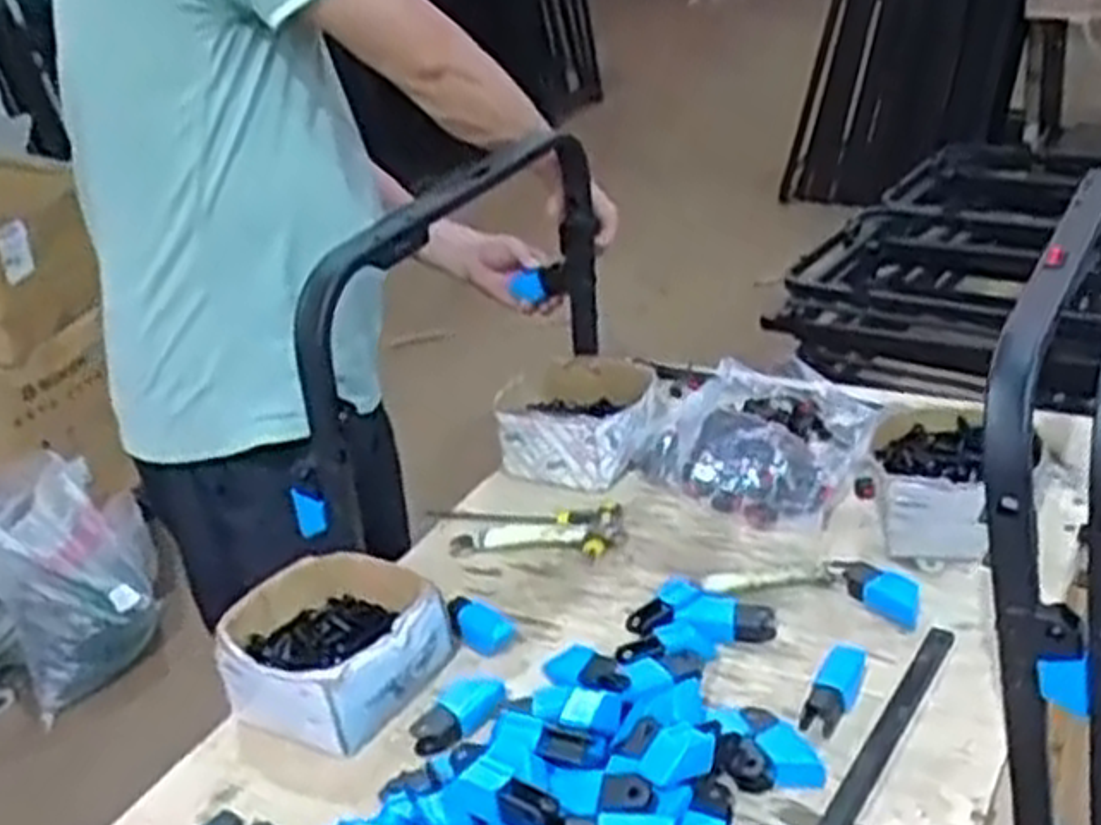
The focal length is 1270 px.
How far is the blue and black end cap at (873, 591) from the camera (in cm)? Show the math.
Endpoints: (826, 565), (919, 617)
Physical size ≈ 9.2 cm
Size in pixels = sqrt((919 - 826)^2 + (617 - 565)^2) = 107 px
Distance = focal length * physical size / size in pixels = 1270 * 9.2 / 107 = 109.2 cm
